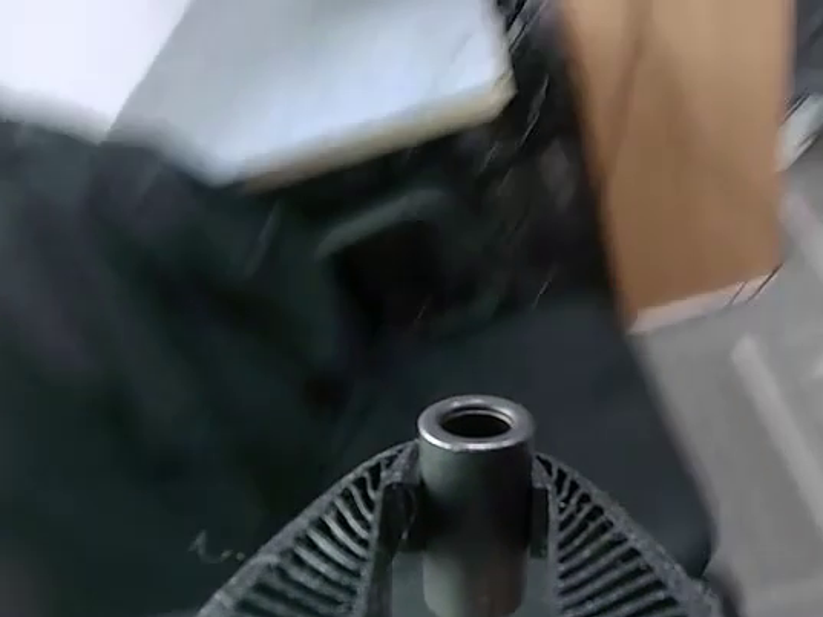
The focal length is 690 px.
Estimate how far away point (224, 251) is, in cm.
63.7
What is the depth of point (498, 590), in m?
0.130
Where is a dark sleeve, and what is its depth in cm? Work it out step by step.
Position in the image: (477, 528)
Edges: (432, 509), (531, 509)
Span in the image = 531 − 432 = 99 px
Actual span ≈ 1.8 cm
Depth = focal length × actual span / span in the image = 690 × 1.8 / 99 = 12.5 cm
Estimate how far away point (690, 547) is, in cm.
59.9
